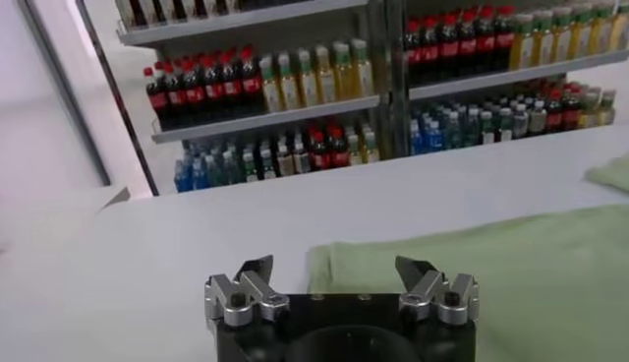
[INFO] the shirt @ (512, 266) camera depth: 0.28 m
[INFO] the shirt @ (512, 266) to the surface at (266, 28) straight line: 1.40 m
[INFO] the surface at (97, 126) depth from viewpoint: 1.94 m
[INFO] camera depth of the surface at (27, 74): 1.74 m
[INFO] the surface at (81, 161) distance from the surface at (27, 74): 0.52 m
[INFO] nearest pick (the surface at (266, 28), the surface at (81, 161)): the surface at (266, 28)
